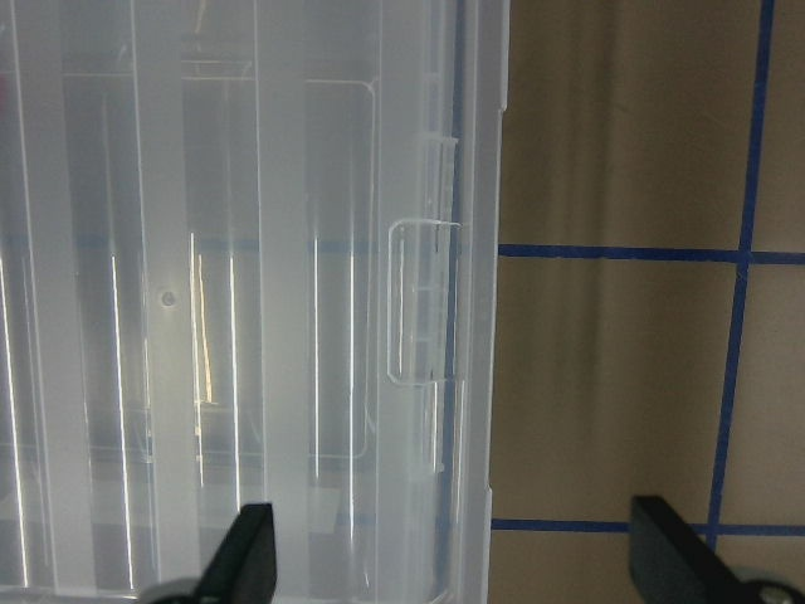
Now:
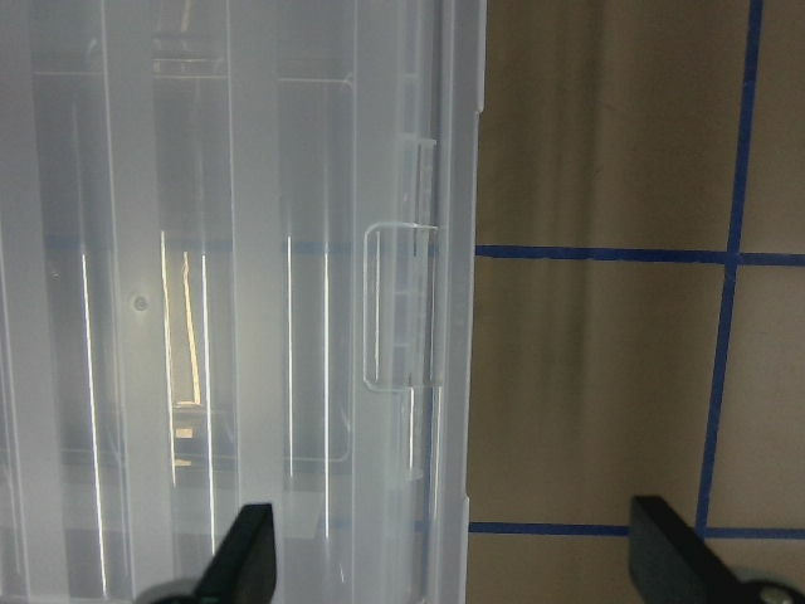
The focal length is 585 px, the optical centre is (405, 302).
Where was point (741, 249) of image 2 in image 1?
[752, 248]
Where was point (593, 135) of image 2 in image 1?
[607, 137]
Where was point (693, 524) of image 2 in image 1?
[705, 521]
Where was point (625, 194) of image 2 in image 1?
[639, 195]
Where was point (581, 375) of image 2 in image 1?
[597, 372]
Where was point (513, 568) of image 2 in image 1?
[530, 564]
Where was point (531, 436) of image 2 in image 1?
[547, 432]
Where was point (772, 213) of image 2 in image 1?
[782, 213]
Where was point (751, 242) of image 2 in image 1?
[762, 241]
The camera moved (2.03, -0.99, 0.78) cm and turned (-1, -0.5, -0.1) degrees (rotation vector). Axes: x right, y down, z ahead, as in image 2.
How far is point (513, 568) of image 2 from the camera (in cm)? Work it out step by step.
Match in image 1: (530, 564)
Lens distortion: small
Corrected for the turn = (530, 564) rotated by (1, 0.5, 0.1) degrees = (534, 553)
Disparity in x = 534 − 513 = 21 px
Pixels from centre = 534 − 405 = 129 px
Depth = (focal length × move right − pixels from centre × move ahead) ÷ disparity = (585 × 2.03 − 129 × 0.78) ÷ 21 = (1187.55 − 100.62) ÷ 21 = 1086.93 ÷ 21 = 51.8 cm
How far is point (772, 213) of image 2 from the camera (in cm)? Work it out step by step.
Match in image 1: (782, 213)
Lens distortion: small
Corrected for the turn = (782, 213) rotated by (1, 0.5, 0.1) degrees = (791, 203)
Disparity in x = 791 − 772 = 19 px
Pixels from centre = 791 − 405 = 386 px
Depth = (focal length × move right − pixels from centre × move ahead) ÷ disparity = (585 × 2.03 − 386 × 0.78) ÷ 19 = (1187.55 − 301.08) ÷ 19 = 886.47 ÷ 19 = 46.7 cm
